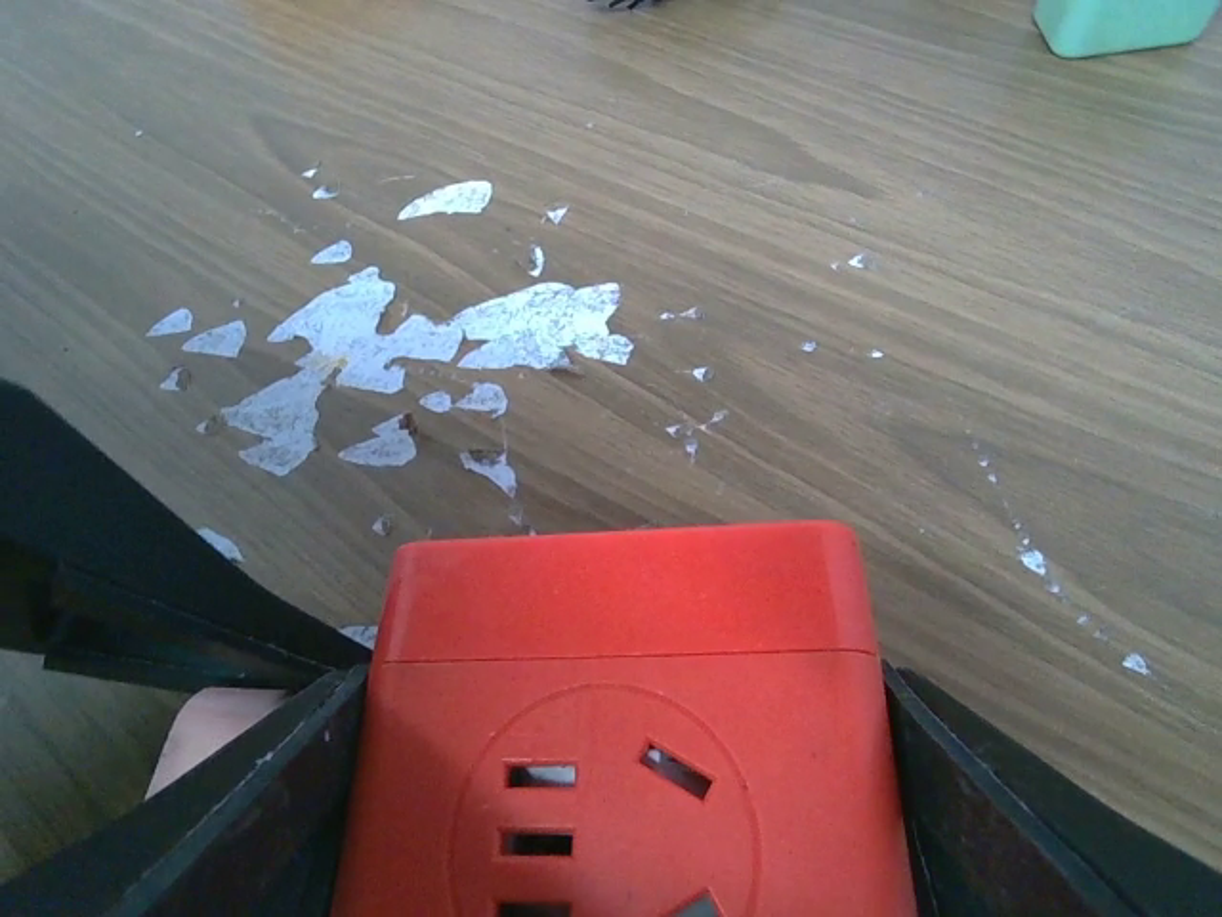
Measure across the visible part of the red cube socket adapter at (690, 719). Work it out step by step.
True span ≈ 5.7 cm
Opposite edges: (365, 719), (886, 719)
Span in pixels = 886 - 365 = 521 px
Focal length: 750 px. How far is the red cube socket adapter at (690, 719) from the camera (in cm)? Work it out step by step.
Depth = focal length × true span / span in pixels = 750 × 5.7 / 521 = 8.2 cm
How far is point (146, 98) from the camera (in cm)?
25.6
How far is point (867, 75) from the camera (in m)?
0.216
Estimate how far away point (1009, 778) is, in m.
0.069
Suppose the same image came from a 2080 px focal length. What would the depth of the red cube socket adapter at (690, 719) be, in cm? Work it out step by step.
Depth = focal length × true span / span in pixels = 2080 × 5.7 / 521 = 22.8 cm
